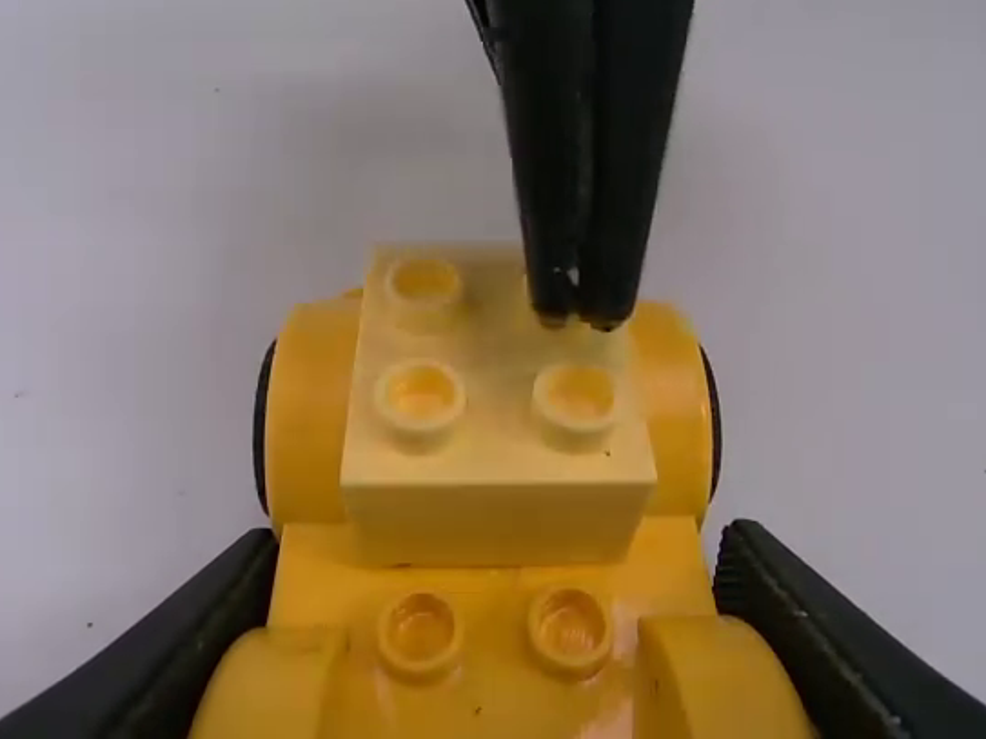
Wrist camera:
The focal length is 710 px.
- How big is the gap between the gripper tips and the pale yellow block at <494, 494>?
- About 0.031 m.
